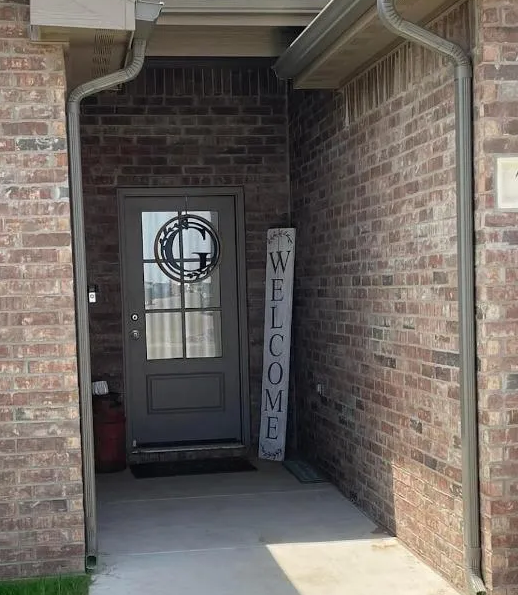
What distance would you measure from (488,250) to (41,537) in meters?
2.69

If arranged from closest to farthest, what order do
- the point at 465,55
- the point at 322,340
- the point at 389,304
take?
the point at 465,55 < the point at 389,304 < the point at 322,340

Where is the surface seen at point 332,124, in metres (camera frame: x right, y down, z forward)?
(0.53, -1.26, 6.91)

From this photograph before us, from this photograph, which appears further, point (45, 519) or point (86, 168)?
point (86, 168)

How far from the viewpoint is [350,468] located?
668 cm

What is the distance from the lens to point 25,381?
4.95m

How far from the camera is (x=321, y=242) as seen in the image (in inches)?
291

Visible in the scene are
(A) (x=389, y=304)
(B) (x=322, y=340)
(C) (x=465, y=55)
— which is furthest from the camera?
(B) (x=322, y=340)

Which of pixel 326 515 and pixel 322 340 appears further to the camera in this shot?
pixel 322 340

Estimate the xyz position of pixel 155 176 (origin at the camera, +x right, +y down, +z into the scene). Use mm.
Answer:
(-896, -1048, 8296)

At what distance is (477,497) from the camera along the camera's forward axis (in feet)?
14.6

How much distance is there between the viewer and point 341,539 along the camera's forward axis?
573cm

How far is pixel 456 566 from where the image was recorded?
187 inches

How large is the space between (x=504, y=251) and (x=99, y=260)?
4.63m

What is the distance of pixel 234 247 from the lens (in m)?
8.49

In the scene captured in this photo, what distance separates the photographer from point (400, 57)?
5.37 meters

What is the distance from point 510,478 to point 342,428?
2604 mm

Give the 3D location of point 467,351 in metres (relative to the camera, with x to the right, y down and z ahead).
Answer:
(0.96, 0.25, 4.41)

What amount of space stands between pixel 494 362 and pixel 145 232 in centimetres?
458

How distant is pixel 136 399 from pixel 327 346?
1.98 m

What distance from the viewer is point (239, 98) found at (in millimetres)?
8446

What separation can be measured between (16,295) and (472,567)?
8.59ft

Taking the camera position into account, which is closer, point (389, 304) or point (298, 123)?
point (389, 304)
